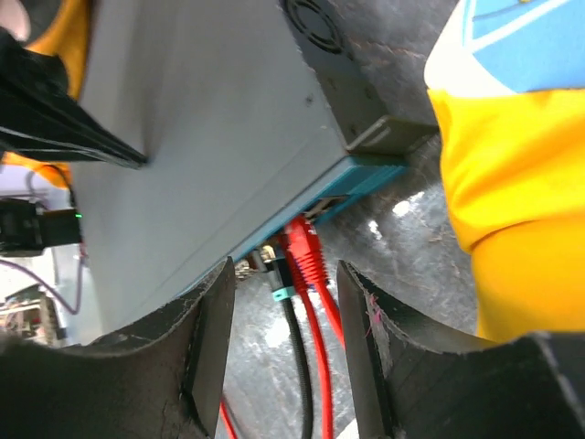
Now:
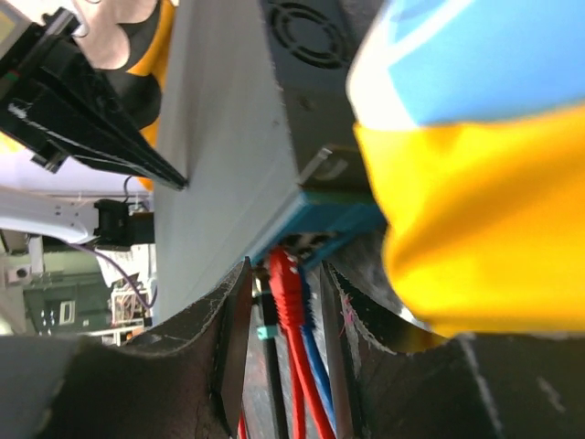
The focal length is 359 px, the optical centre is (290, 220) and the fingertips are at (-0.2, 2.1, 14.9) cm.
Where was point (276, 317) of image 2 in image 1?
[293, 280]
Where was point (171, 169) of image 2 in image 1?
[131, 150]
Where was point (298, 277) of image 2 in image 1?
[316, 238]
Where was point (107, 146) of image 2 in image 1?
[58, 134]
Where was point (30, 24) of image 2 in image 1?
out of view
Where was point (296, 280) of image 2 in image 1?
[316, 240]
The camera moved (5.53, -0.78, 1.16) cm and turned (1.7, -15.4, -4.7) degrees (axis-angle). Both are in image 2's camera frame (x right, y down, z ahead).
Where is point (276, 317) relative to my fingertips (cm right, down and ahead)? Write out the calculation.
Match in image 1: (293, 280)
Lens distortion: small
Corrected for the turn = (293, 280) rotated by (-1.7, 15.4, 4.7) degrees = (387, 298)
Shift in x = 387 − 276 = 111 px
Pixels from centre = 387 − 290 = 97 px
Depth = (focal length × move right − pixels from centre × move ahead) ÷ shift = (359 × 5.53 − 97 × 1.16) ÷ 111 = (1985.27 − 112.52) ÷ 111 = 1872.75 ÷ 111 = 16.9 cm
Right of the camera = (x − centre x) × depth ÷ focal length = (276 − 290) × 16.9 ÷ 359 = -0.7 cm
Down from the camera = (y − centre y) × depth ÷ focal length = (317 − 220) × 16.9 ÷ 359 = 4.6 cm
Offset = (right, down, depth) − fingertips = (-0.7, 4.6, 16.9) − (-0.2, 2.1, 14.9) = (-0.5, 2.5, 2.0) cm
Would closing now pinch that exact spot? no
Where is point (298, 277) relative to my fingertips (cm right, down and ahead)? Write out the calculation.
Match in image 1: (316, 238)
Lens distortion: small
Corrected for the turn = (316, 238) rotated by (-1.7, 15.4, 4.7) degrees = (415, 256)
Shift in x = 415 − 298 = 117 px
Pixels from centre = 415 − 290 = 125 px
Depth = (focal length × move right − pixels from centre × move ahead) ÷ shift = (359 × 5.53 − 125 × 1.16) ÷ 117 = (1985.27 − 145) ÷ 117 = 1840.27 ÷ 117 = 15.7 cm
Right of the camera = (x − centre x) × depth ÷ focal length = (298 − 290) × 15.7 ÷ 359 = 0.3 cm
Down from the camera = (y − centre y) × depth ÷ focal length = (277 − 220) × 15.7 ÷ 359 = 2.5 cm
Offset = (right, down, depth) − fingertips = (0.3, 2.5, 15.7) − (-0.2, 2.1, 14.9) = (0.5, 0.4, 0.8) cm
Would closing now pinch that exact spot? yes
